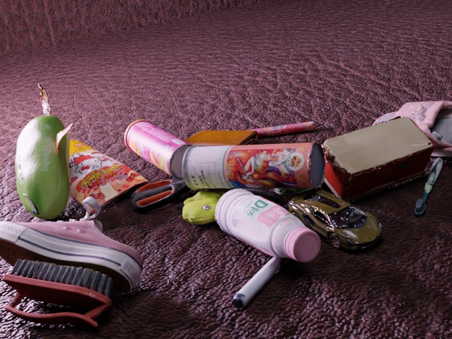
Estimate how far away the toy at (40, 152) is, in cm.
105.6
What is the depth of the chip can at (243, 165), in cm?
93.4
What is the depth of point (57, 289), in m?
0.72
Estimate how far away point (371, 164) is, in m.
0.90
